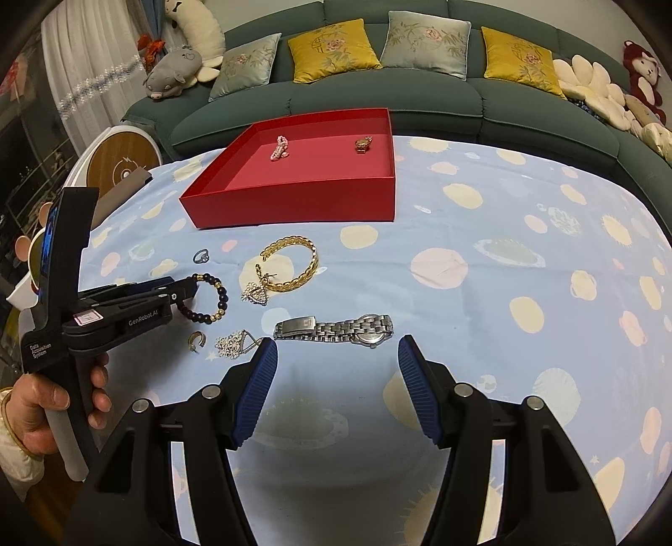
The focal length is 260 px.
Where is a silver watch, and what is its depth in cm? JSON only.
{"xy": [367, 330], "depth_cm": 17.1}
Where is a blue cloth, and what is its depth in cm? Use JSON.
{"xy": [526, 274], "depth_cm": 18.1}
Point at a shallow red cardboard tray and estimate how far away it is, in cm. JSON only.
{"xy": [323, 181], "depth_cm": 21.7}
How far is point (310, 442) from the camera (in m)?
0.13
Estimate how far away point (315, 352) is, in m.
0.17
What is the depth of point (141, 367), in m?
0.18
